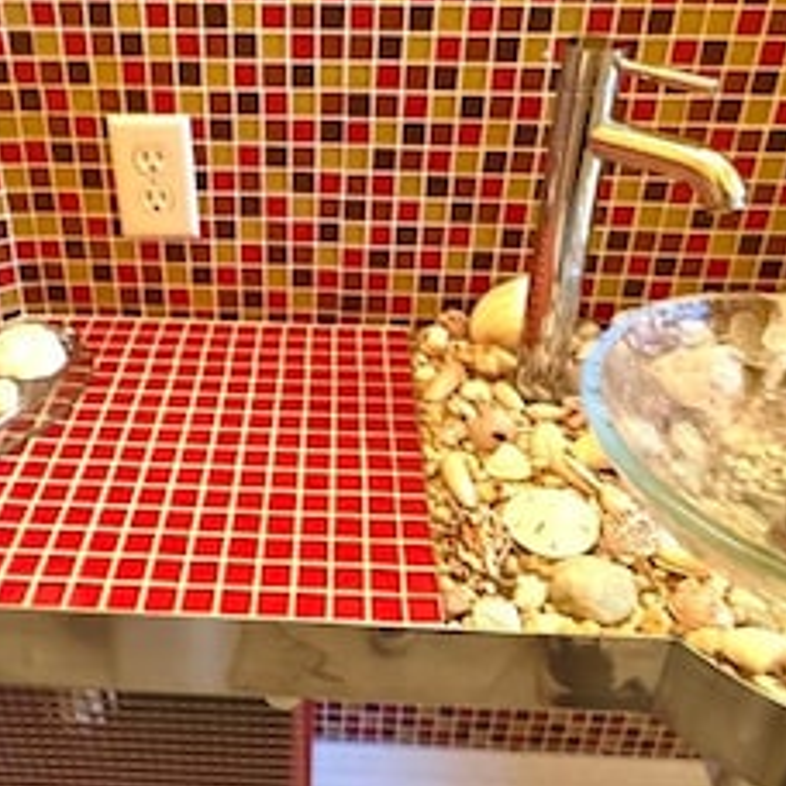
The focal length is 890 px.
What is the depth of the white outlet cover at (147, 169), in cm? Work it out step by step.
Edges: (148, 114), (162, 241)
Physical size ≈ 12.8 cm
Apparent size = sqrt((162 - 148)^2 + (241 - 114)^2) = 128 px
Depth = focal length * physical size / apparent size = 890 * 12.8 / 128 = 89.0 cm
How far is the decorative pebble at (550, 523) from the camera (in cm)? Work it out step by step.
Edges: (499, 520), (601, 520)
Physical size ≈ 8.1 cm
Apparent size = 601 - 499 = 102 px
Depth = focal length * physical size / apparent size = 890 * 8.1 / 102 = 70.7 cm
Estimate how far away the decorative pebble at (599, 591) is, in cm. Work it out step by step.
Edges: (548, 590), (638, 590)
Physical size ≈ 6.6 cm
Apparent size = 638 - 548 = 90 px
Depth = focal length * physical size / apparent size = 890 * 6.6 / 90 = 65.3 cm
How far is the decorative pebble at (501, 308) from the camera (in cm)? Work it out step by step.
Edges: (516, 274), (516, 353)
Physical size ≈ 7.8 cm
Apparent size = 353 - 274 = 79 px
Depth = focal length * physical size / apparent size = 890 * 7.8 / 79 = 87.9 cm
